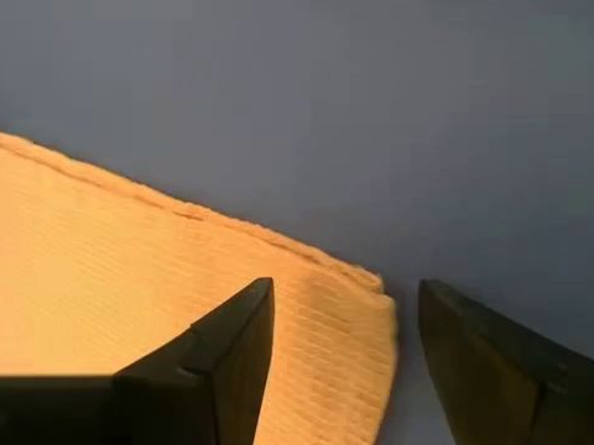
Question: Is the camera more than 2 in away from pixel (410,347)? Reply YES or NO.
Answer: YES

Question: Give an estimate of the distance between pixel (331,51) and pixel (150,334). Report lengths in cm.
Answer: 12.1 cm

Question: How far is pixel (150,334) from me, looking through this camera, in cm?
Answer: 15.5 cm

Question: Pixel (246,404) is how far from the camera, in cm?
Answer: 7.8 cm

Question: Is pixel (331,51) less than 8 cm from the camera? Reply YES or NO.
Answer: NO

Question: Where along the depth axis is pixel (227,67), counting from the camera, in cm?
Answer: 13.0 cm

